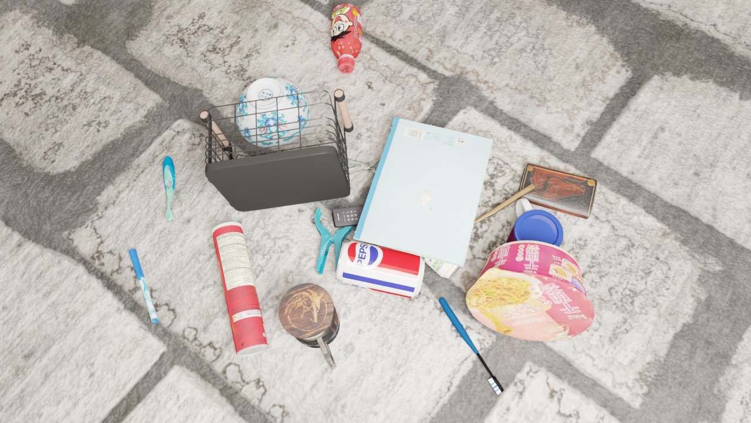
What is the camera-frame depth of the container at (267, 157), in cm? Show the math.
Opposite edges: (204, 152), (347, 151)
Physical span across the view ~ 23.9 cm
Span in pixels = sqrt((347 - 204)**2 + (152 - 151)**2) = 143 px
Focal length ~ 540 px
Depth = focal length * physical span / span in pixels = 540 * 23.9 / 143 = 90.3 cm
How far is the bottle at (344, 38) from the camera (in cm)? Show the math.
Opposite edges: (346, 3), (346, 73)
Physical span across the view ~ 13.8 cm
Span in pixels = 73 - 3 = 70 px
Depth = focal length * physical span / span in pixels = 540 * 13.8 / 70 = 106.5 cm
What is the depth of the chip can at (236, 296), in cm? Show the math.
Opposite edges: (226, 222), (252, 353)
Physical span across the view ~ 21.8 cm
Span in pixels = sqrt((252 - 226)**2 + (353 - 222)**2) = 134 px
Depth = focal length * physical span / span in pixels = 540 * 21.8 / 134 = 87.9 cm
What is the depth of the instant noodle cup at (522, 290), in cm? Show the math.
Opposite edges: (465, 303), (592, 304)
Physical span across the view ~ 18.8 cm
Span in pixels = sqrt((592 - 465)**2 + (304 - 303)**2) = 127 px
Depth = focal length * physical span / span in pixels = 540 * 18.8 / 127 = 79.9 cm
